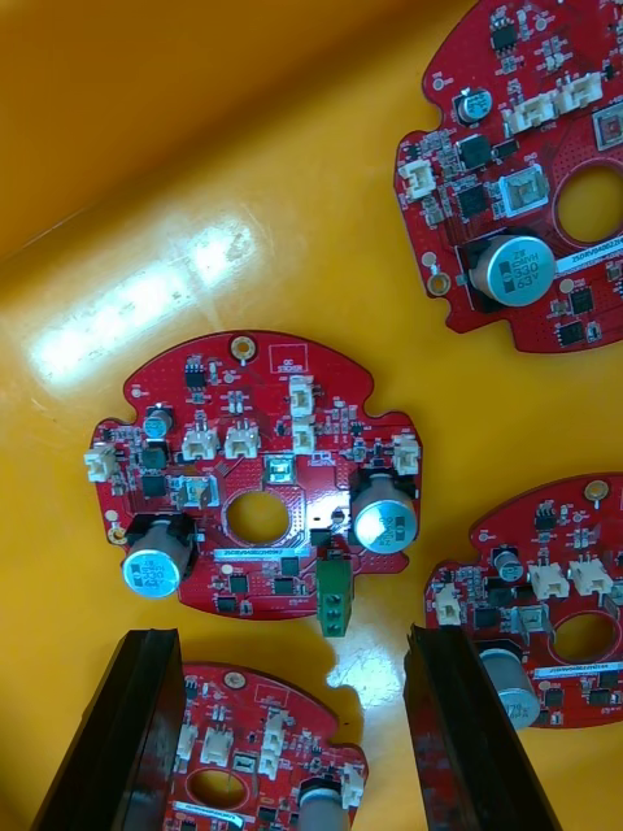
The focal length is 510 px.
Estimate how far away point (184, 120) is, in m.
0.126
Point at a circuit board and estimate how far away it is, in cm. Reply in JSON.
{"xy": [479, 209], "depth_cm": 12.5}
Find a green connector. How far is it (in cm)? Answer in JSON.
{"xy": [334, 584], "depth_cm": 14.1}
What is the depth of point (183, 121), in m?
0.126
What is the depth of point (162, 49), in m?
0.100
